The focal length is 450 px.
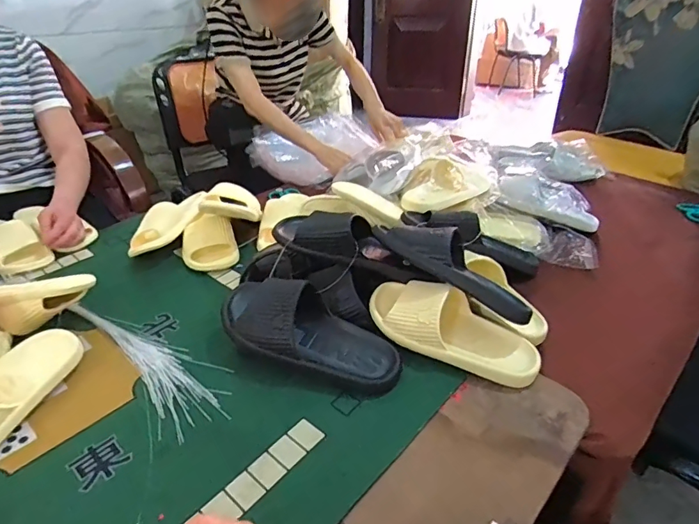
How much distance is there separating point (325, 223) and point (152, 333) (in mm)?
333

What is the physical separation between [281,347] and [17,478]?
1.095ft

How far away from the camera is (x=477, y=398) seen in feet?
1.93

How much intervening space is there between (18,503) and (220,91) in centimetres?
130.3

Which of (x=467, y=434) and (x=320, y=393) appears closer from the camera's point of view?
(x=467, y=434)

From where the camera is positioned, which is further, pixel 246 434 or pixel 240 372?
pixel 240 372

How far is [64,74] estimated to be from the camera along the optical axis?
130.1 cm

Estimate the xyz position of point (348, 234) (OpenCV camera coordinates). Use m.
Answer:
(-0.001, -0.042, 0.683)

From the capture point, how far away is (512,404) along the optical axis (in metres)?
0.58

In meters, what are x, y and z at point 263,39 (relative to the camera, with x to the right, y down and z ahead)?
(-0.258, -0.671, 1.361)

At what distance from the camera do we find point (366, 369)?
608mm

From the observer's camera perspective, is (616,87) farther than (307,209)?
Yes

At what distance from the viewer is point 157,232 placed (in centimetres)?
91.3

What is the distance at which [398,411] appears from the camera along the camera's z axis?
0.58 m

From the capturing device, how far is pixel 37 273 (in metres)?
0.89

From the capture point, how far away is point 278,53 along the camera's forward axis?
55.78 inches

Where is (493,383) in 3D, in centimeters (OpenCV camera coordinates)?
(19.2, 16.2, 60.3)

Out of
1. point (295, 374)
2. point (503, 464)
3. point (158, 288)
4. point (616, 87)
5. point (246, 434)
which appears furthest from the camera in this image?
point (616, 87)

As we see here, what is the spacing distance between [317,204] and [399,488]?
58.1cm

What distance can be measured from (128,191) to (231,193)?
0.51 metres

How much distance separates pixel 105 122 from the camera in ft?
4.53

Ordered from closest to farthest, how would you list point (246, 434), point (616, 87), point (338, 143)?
point (246, 434) → point (338, 143) → point (616, 87)

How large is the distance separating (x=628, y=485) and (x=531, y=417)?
0.72m
